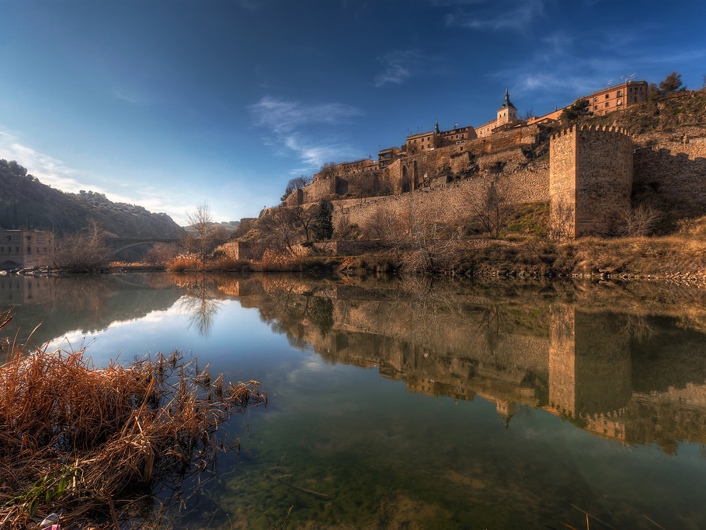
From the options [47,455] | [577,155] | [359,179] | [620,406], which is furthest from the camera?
[359,179]

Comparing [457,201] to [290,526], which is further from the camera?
[457,201]

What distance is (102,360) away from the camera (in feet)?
16.9

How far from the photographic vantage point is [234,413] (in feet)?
11.9

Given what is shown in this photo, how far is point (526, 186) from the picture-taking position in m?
28.7

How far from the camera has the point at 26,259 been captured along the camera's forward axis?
5187 cm

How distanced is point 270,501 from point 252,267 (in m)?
26.8

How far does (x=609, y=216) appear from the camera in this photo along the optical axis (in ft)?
66.9

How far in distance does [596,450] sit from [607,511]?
2.69 ft

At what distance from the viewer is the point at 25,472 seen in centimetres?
238

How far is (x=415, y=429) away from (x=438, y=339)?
328cm

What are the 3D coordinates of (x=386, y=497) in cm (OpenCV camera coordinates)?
(23, 157, 226)

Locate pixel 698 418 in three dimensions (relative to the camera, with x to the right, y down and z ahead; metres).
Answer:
(3.31, 1.47, 3.04)

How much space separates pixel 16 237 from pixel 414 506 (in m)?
74.6

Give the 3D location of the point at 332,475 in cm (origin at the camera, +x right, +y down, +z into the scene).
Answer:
(-15, 157, 251)

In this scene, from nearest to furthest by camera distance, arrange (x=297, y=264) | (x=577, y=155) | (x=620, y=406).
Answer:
(x=620, y=406) < (x=577, y=155) < (x=297, y=264)

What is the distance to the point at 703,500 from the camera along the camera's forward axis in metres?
2.06

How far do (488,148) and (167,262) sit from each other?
139 feet

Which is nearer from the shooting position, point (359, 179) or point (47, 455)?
point (47, 455)

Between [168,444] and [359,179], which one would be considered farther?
[359,179]

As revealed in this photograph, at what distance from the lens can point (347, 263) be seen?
24.9 metres

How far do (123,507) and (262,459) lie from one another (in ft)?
2.99

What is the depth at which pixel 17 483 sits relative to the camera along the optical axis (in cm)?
229
